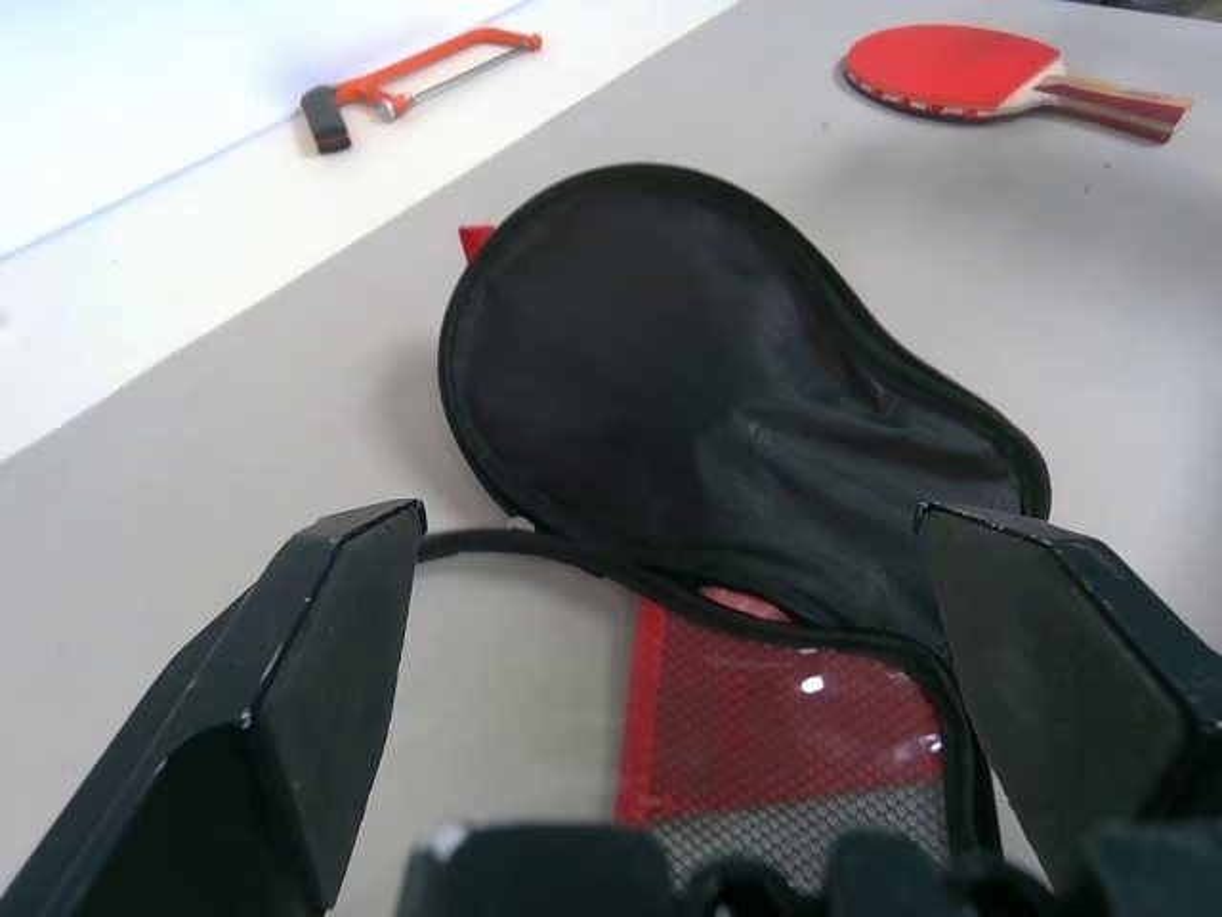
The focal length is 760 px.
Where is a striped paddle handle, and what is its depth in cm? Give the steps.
Position in the image: (1152, 115)
Opposite edges: (1054, 99), (1179, 120)
Size in the image = √((1179 - 1054)² + (120 - 99)²) = 127 px
Physical size ≈ 8.5 cm
Depth = focal length × physical size / size in the image = 760 × 8.5 / 127 = 50.9 cm
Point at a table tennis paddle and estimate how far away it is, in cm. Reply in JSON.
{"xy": [1028, 75], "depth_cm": 57.5}
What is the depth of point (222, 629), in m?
0.07
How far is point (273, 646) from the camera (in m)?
0.06
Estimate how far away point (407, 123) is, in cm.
61.2
